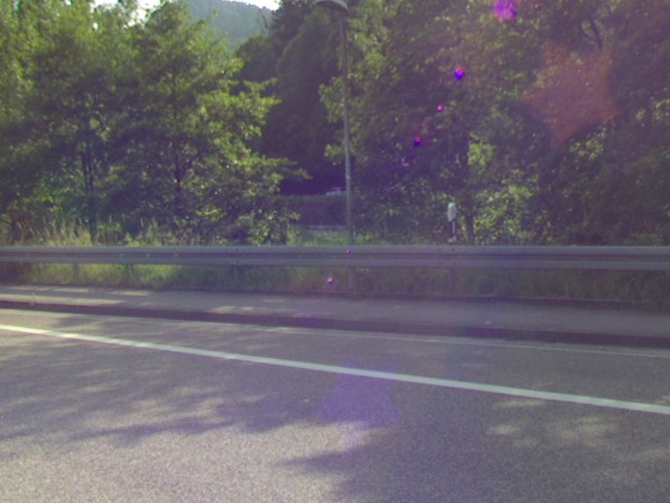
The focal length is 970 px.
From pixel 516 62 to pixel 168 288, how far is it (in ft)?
25.7

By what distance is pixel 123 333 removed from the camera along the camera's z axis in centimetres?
1314

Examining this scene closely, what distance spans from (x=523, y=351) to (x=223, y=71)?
17.4 m

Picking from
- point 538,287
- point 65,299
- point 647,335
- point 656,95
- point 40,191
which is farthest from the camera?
point 40,191

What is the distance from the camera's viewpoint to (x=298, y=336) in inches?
493

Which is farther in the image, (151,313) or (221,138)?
(221,138)

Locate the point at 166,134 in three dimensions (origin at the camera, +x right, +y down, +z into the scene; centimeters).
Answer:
(-418, -285, 2426)

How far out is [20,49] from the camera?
2980cm

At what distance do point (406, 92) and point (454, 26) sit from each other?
349cm

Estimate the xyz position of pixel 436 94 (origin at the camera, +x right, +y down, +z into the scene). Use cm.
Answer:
(251, -376, 2381)

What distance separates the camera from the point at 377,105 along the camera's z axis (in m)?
26.1

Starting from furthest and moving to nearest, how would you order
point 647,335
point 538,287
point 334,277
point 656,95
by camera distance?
point 334,277, point 656,95, point 538,287, point 647,335

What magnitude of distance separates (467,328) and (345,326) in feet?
5.61

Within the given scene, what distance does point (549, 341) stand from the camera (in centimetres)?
1128

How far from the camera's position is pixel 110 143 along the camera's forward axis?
2527cm

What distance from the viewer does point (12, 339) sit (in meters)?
12.9

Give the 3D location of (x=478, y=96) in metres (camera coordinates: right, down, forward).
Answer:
(3.35, -3.49, 22.33)

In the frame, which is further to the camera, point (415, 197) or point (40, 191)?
point (40, 191)

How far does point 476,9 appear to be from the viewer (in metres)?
20.5

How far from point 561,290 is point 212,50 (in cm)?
1609

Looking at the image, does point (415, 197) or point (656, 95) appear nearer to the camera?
point (656, 95)

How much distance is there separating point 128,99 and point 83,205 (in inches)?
121

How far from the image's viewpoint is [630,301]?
12.5 meters
